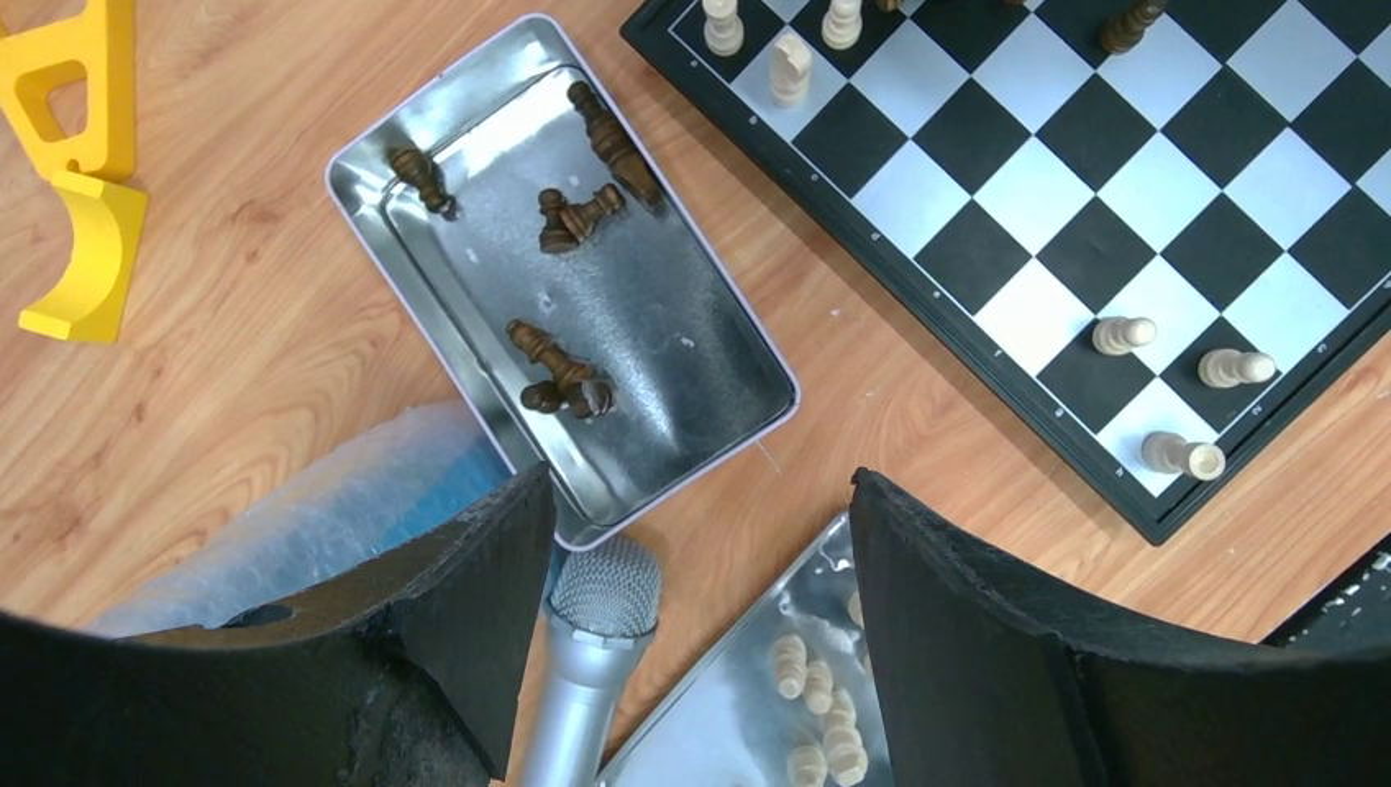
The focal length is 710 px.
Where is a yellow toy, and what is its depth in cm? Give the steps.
Location: (74, 315)
Edges: (65, 340), (103, 181)
Size in the image = sqrt((103 - 65)^2 + (340 - 181)^2) = 163 px
Actual size: about 7.5 cm
Distance = focal length * actual size / size in the image = 710 * 7.5 / 163 = 32.7 cm
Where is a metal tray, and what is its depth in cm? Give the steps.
Location: (635, 299)
Edges: (428, 83), (692, 479)
Size in the image = sqrt((692 - 428)^2 + (479 - 83)^2) = 476 px
Actual size: about 19.9 cm
Distance = focal length * actual size / size in the image = 710 * 19.9 / 476 = 29.7 cm
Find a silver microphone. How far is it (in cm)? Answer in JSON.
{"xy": [601, 605], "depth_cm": 28.6}
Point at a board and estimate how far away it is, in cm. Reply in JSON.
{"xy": [1060, 184], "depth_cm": 29.1}
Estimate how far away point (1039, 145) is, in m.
0.291
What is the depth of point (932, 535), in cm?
10.6
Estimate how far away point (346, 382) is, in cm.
33.8
